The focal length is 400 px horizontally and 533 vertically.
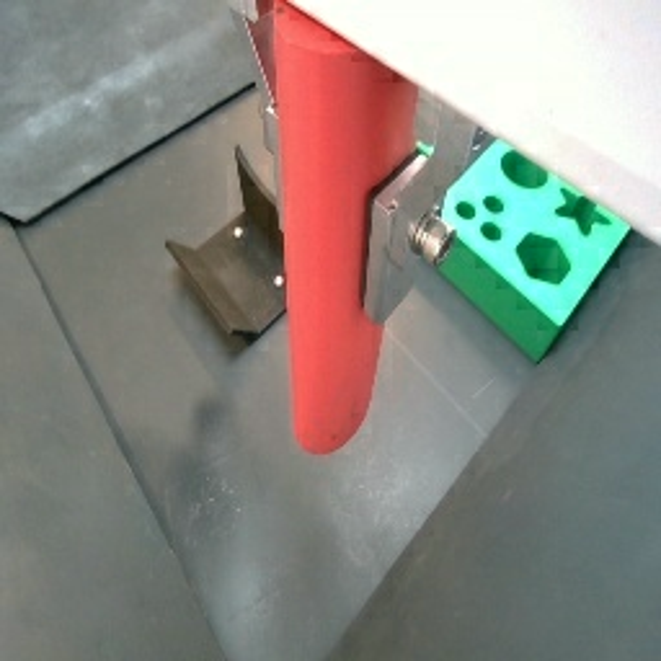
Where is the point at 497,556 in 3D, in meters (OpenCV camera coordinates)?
(0.114, 0.111, 0.263)

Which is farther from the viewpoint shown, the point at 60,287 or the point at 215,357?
the point at 60,287

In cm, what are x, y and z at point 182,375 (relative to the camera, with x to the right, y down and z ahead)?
(-13.9, 3.4, 39.7)

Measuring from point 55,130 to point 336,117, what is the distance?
54.8 cm

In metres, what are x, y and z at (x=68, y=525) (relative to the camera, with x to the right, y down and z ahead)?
(-0.182, 0.105, 0.285)

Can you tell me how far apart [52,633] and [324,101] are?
0.279 m

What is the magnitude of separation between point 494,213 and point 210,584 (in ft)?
1.227

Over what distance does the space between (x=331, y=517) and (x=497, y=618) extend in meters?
0.140

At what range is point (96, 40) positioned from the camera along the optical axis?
51.9 cm

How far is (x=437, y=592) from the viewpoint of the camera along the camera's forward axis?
26.9 centimetres

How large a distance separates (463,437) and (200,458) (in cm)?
23.8

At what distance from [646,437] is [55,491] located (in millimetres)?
413

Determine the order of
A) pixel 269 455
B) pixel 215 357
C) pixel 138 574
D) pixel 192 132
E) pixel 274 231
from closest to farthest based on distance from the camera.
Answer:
1. pixel 138 574
2. pixel 269 455
3. pixel 215 357
4. pixel 274 231
5. pixel 192 132

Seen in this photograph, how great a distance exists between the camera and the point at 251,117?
581 millimetres

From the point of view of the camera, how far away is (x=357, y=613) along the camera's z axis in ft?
0.997

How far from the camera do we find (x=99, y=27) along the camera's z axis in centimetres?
52.1

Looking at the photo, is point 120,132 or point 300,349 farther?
point 120,132

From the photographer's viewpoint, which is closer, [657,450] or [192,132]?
[657,450]

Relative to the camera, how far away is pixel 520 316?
0.386 m

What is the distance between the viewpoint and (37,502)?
0.928 ft

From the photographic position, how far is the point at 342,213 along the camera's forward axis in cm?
11.5

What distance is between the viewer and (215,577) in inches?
12.52

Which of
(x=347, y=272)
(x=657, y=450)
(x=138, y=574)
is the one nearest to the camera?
(x=347, y=272)
